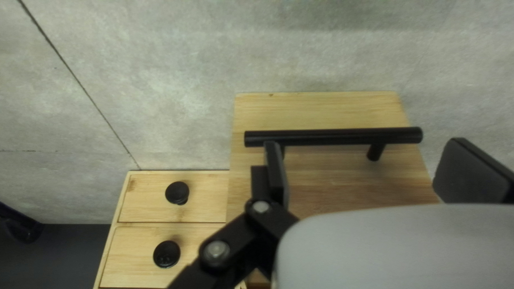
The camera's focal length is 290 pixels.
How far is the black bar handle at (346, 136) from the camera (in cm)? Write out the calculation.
True size ≈ 13.2 cm
Opposite edges: (244, 139), (422, 135)
Size in the image = √((422 - 244)² + (139 - 135)²) = 178 px
Depth = focal length × true size / size in the image = 290 × 13.2 / 178 = 21.5 cm
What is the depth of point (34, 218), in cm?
63.6
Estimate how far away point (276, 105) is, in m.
0.278
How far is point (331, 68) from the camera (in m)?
0.261
